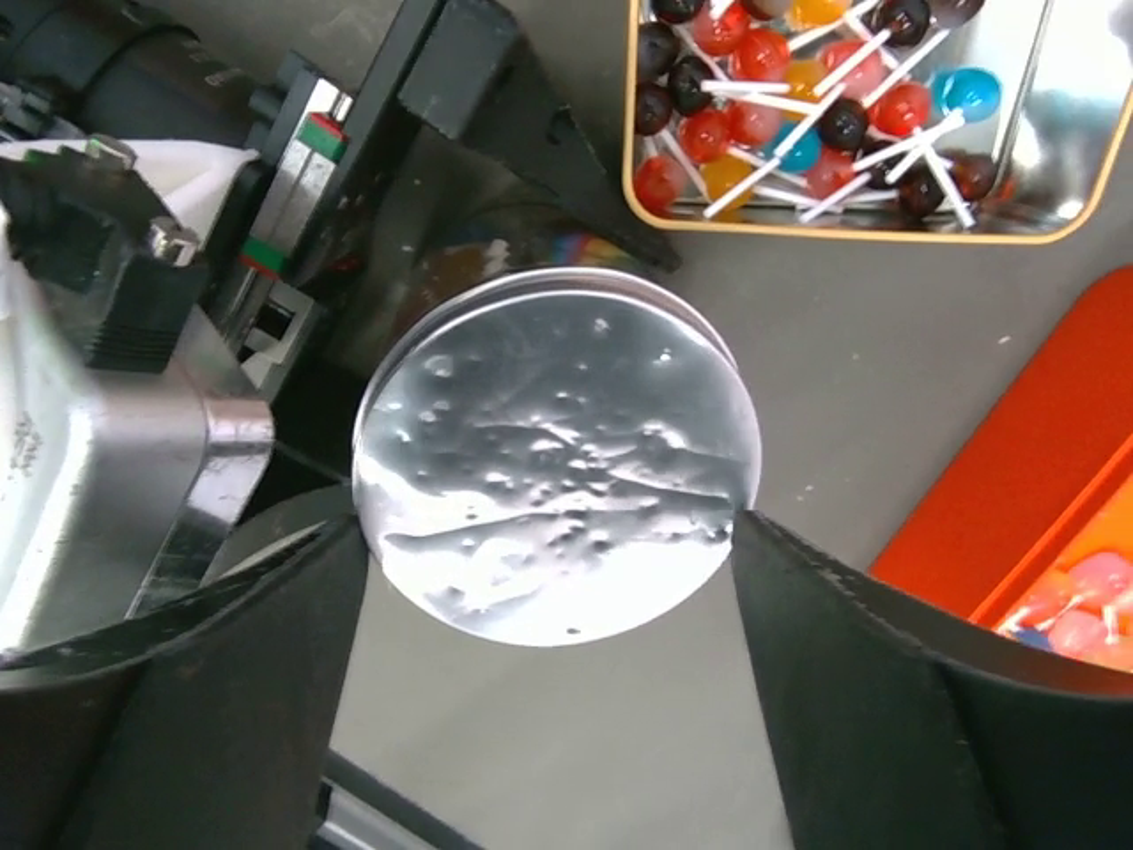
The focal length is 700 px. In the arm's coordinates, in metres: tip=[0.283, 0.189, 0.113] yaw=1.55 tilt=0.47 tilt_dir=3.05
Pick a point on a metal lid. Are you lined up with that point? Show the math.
Metal lid: pixel (556, 438)
Spot straight below the gripper: (549, 524)
Error right in the picture ≈ 0.002 m
Error up in the picture ≈ 0.021 m
Picture right, in the arm's axes = (cos(yaw), sin(yaw)) = (cos(1.55), sin(1.55)) = (0.021, 1.000)
Picture up, in the arm's axes = (-sin(yaw), cos(yaw)) = (-1.000, 0.021)
Move = error right × picture right + error up × picture up = 0.002 × (0.021, 1.000) + 0.021 × (-1.000, 0.021) = (-0.021, 0.002) m
New position = tip + move = (0.283, 0.189) + (-0.021, 0.002) = (0.262, 0.191) m
Length of the move = √((-0.021)² + 0.002²) = 0.021 m
Lined up (within 0.02 m)? 0.021 ≥ 0.02, so no
